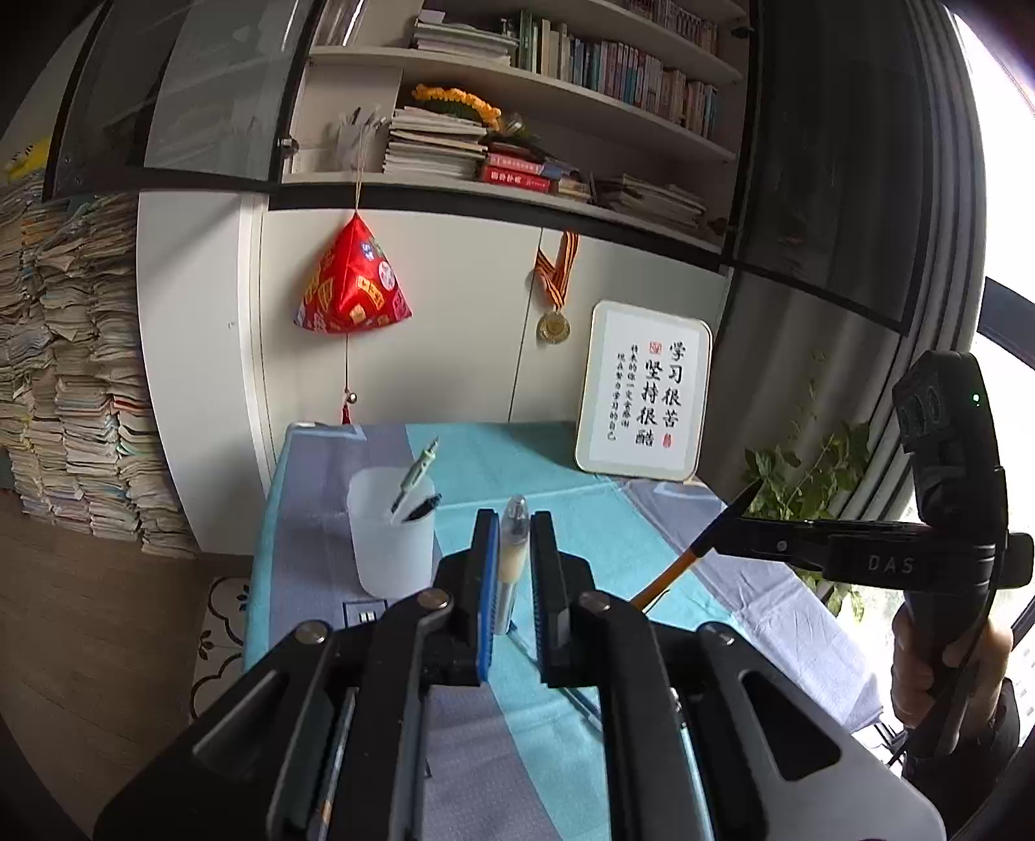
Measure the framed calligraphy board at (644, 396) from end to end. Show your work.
Physical span ≈ 23.9 cm
Edge pixels: (634, 477), (655, 311)
Span in the image = √((655 - 634)² + (477 - 311)²) = 167 px
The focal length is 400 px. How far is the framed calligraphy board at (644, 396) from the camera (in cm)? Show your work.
Depth = focal length · physical span / span in the image = 400 · 23.9 / 167 = 57.2 cm
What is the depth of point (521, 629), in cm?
30.1
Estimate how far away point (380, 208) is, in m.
0.591
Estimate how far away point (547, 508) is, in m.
0.455
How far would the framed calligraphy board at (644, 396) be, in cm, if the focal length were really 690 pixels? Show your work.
Depth = focal length · physical span / span in the image = 690 · 23.9 / 167 = 98.7 cm
